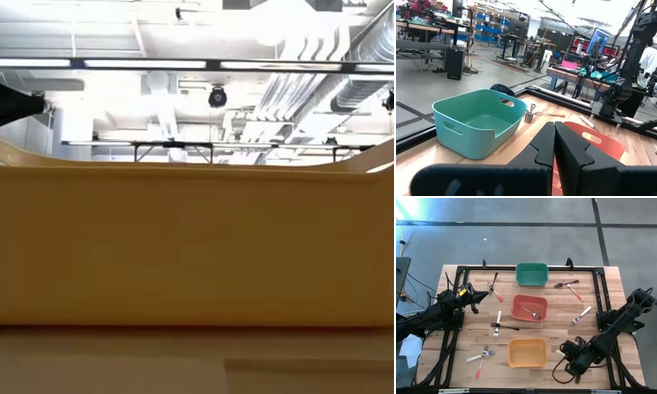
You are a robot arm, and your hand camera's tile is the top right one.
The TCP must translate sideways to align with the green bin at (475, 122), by 7.2 inches left.
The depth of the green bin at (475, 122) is 18.4 inches.
